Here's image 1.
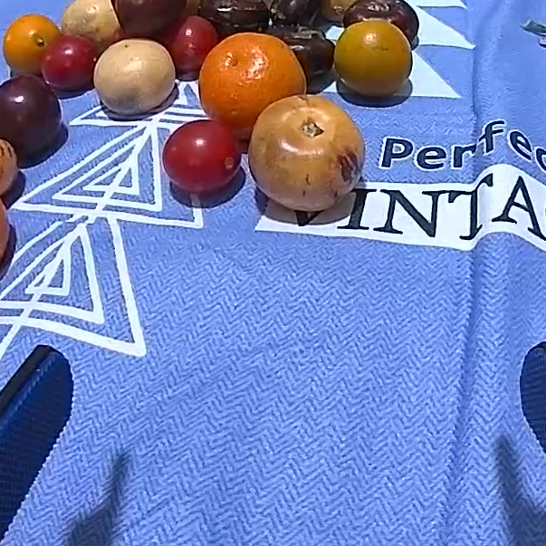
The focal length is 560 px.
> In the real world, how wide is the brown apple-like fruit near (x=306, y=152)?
43 millimeters
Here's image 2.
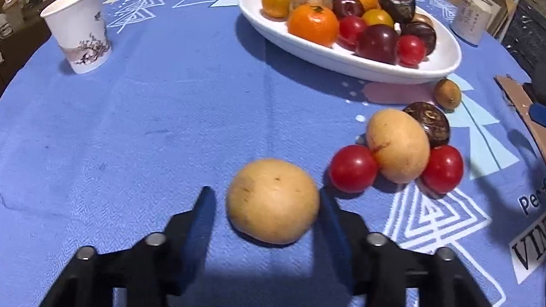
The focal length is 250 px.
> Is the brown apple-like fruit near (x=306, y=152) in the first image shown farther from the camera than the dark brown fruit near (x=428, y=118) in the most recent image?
yes
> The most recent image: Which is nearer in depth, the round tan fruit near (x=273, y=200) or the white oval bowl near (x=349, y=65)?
the round tan fruit
